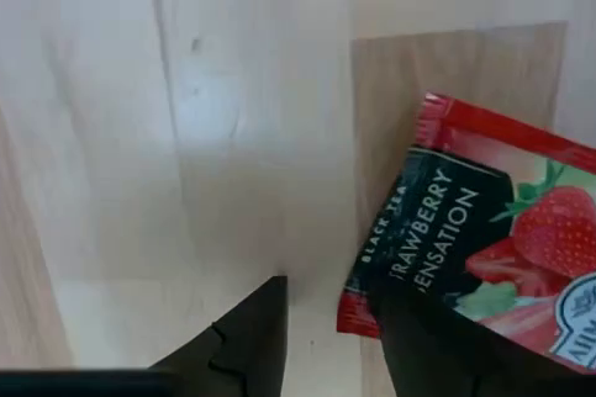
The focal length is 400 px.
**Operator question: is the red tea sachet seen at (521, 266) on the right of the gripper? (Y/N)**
Y.

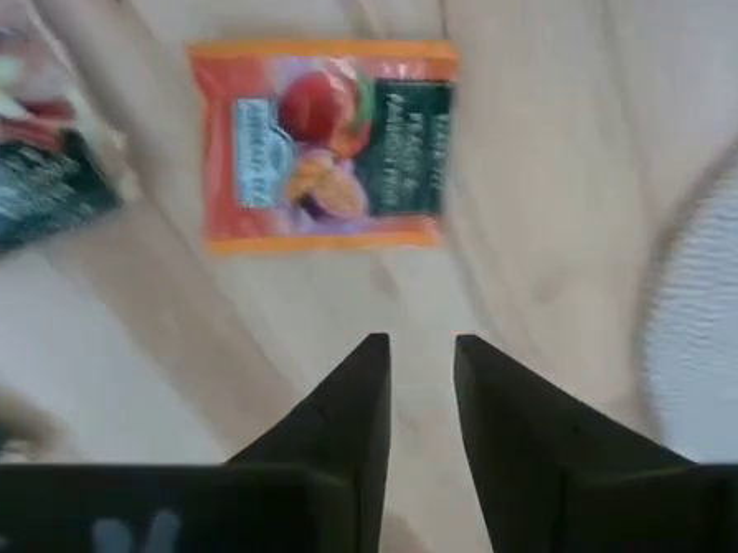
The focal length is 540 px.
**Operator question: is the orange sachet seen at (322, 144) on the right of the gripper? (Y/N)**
N.

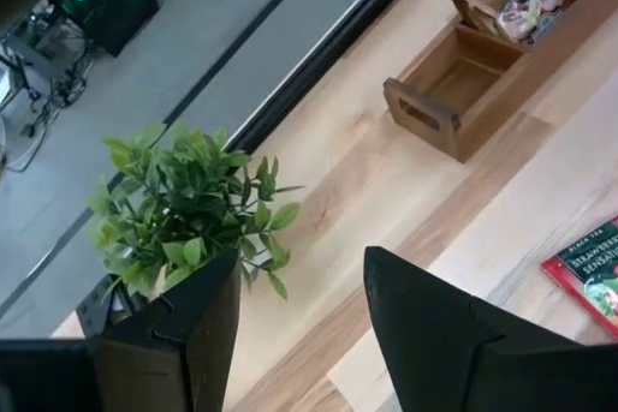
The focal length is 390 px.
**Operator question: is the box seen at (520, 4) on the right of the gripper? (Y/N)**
Y.

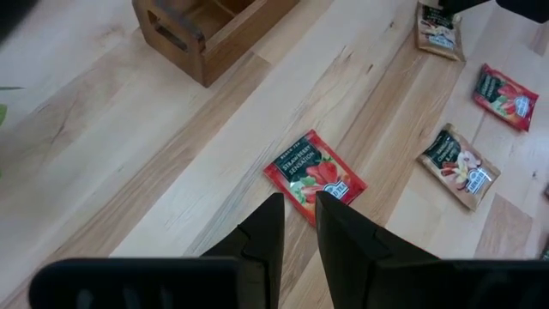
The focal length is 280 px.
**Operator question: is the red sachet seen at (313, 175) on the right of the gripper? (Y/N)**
Y.

